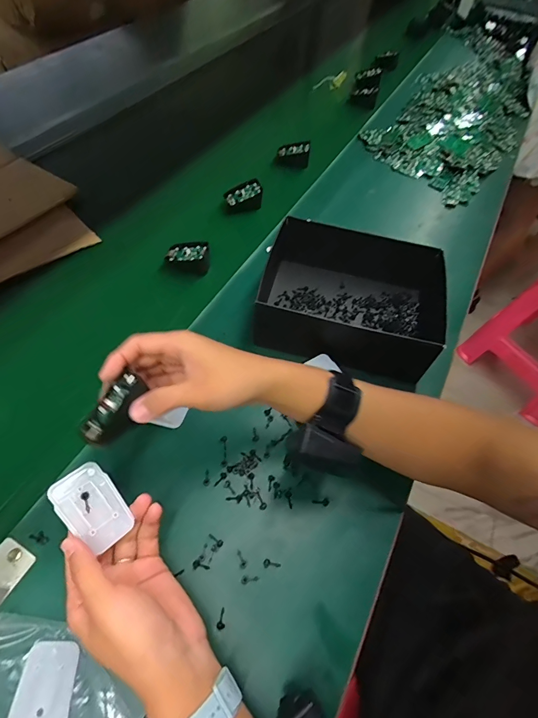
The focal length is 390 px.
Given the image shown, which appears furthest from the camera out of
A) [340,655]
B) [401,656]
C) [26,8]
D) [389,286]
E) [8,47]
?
[8,47]

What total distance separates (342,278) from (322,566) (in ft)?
1.368

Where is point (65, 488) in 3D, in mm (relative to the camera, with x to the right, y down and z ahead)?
(-170, 108, 322)

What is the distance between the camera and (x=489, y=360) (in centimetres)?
143.0

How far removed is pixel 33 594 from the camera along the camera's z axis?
0.358 metres

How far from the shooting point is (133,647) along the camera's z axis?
26.7 cm

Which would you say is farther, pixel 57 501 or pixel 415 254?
pixel 415 254

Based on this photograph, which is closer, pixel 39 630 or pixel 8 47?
pixel 39 630

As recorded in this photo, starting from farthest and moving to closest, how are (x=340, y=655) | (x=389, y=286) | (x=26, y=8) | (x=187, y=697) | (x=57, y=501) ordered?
(x=26, y=8), (x=389, y=286), (x=340, y=655), (x=57, y=501), (x=187, y=697)

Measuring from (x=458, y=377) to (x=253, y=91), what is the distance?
55.74 inches

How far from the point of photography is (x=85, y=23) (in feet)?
5.916

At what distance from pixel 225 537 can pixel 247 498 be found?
44 mm

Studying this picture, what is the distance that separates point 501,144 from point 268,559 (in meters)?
1.189

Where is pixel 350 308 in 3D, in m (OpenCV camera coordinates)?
(0.123, -0.076, 0.582)

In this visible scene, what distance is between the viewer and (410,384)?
515mm

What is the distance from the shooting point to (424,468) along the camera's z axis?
39.0 centimetres

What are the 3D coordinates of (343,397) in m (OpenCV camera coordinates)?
(0.071, 0.037, 0.368)

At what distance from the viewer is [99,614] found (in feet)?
0.892

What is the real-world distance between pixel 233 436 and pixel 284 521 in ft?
0.367

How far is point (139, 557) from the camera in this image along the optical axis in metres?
0.339

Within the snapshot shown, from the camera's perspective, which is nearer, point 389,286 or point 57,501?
point 57,501

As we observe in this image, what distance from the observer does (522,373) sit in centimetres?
136.0

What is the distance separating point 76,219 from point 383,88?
1122 mm
